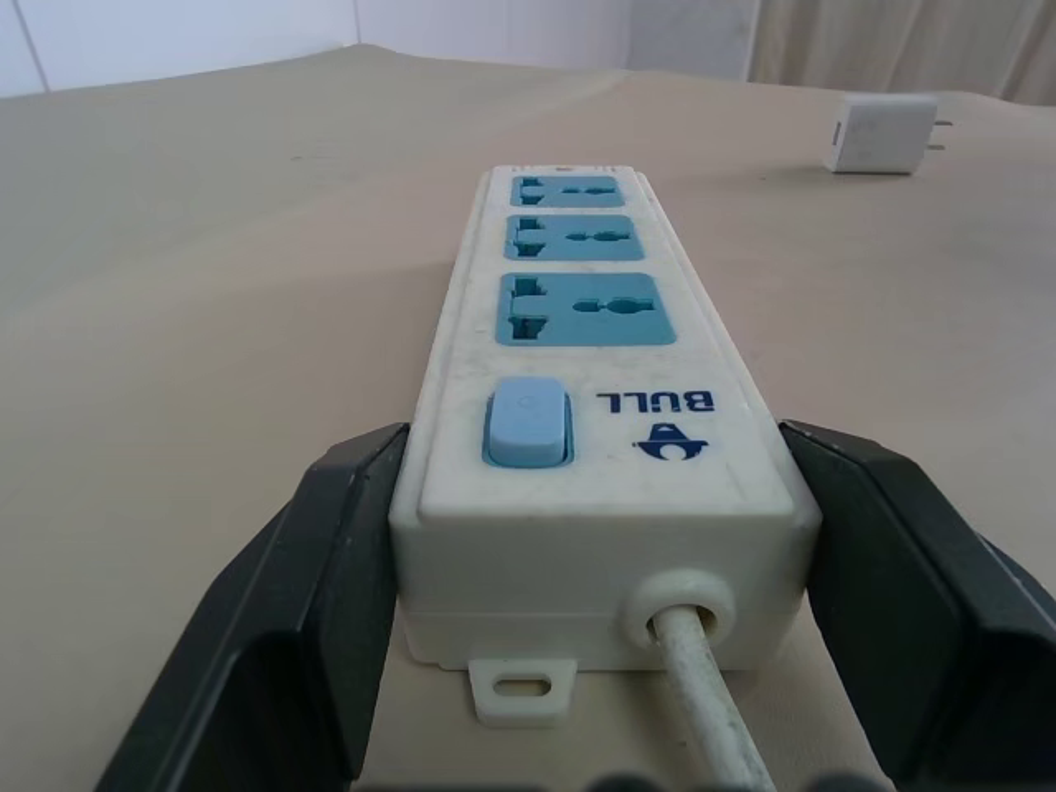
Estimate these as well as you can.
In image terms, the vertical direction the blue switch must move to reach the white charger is up.
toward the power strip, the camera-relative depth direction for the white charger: closer
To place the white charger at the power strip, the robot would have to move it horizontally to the left in the image.
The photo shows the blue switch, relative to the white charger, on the left.
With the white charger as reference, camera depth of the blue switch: closer.
